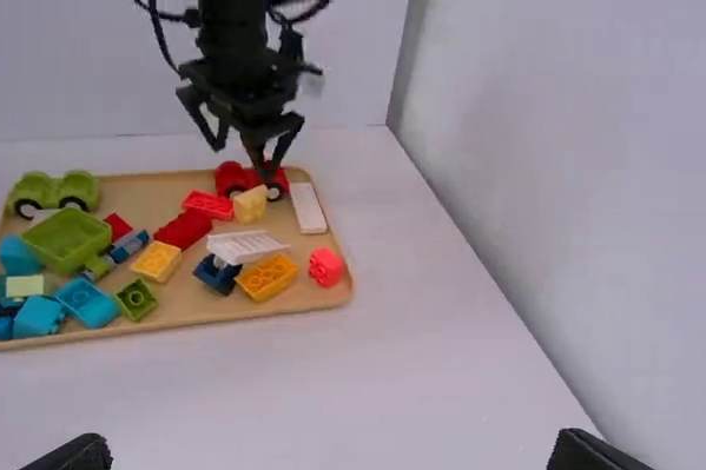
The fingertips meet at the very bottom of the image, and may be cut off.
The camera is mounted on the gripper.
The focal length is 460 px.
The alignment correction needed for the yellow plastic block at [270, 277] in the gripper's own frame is 6.5 cm left and 13.0 cm down.
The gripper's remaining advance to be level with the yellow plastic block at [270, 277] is 37.4 cm.
